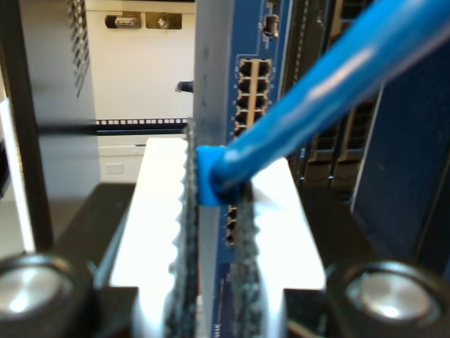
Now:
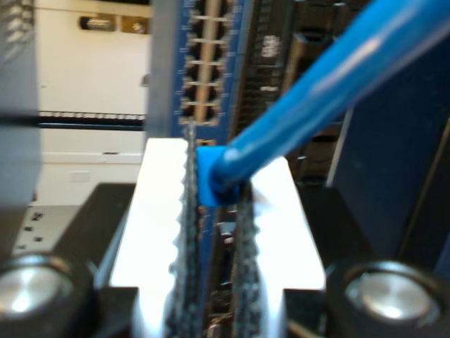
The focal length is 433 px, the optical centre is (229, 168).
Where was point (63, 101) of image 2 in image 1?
[95, 99]
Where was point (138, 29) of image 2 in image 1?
[163, 24]
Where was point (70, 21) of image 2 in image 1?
[96, 20]
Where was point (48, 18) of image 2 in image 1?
hidden
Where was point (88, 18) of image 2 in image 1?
[115, 17]
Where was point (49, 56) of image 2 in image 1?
hidden
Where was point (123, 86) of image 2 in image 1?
[150, 81]
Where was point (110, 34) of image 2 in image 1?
[136, 31]
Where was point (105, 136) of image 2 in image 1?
hidden
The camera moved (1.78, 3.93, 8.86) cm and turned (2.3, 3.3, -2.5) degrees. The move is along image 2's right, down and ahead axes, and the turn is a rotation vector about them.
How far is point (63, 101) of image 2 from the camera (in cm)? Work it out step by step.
Same point in image 1: (95, 99)
Lens distortion: small
Corrected for the turn = (95, 99) rotated by (-2.3, -3.3, 2.5) degrees = (71, 109)
Disparity in x = 71 - 63 = 8 px, too small to triangulate
Depth by eye ≈ 277.2 cm
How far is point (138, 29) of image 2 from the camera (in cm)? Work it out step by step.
Same point in image 1: (163, 24)
Lens distortion: small
Corrected for the turn = (163, 24) rotated by (-2.3, -3.3, 2.5) degrees = (144, 38)
Disparity in y = 38 - 29 = 9 px, too small to triangulate
Depth by eye ≈ 294.8 cm
